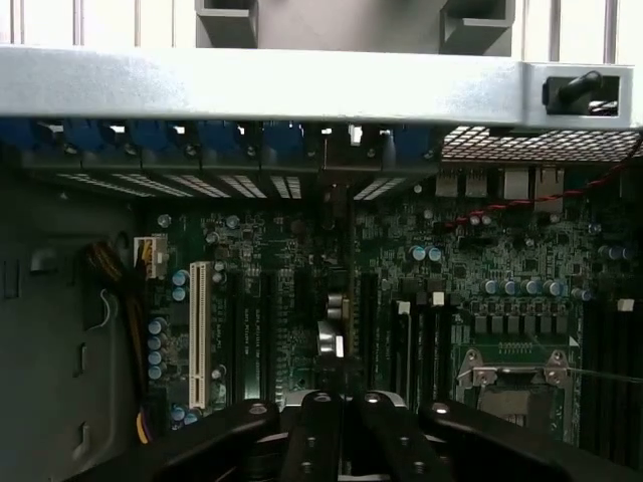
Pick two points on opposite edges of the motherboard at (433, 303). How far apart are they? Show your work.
Actual size ≈ 27.7 cm
Endpoints: (148, 294), (587, 309)
Size in pixels = √((587 - 148)² + (309 - 294)²) = 439 px
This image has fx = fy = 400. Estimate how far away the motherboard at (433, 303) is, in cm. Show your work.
Depth = focal length · actual size / size in pixels = 400 · 27.7 / 439 = 25.2 cm
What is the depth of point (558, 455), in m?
0.079
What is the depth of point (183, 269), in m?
0.243
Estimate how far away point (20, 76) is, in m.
0.092
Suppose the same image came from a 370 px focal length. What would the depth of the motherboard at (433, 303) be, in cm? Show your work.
Depth = focal length · actual size / size in pixels = 370 · 27.7 / 439 = 23.3 cm
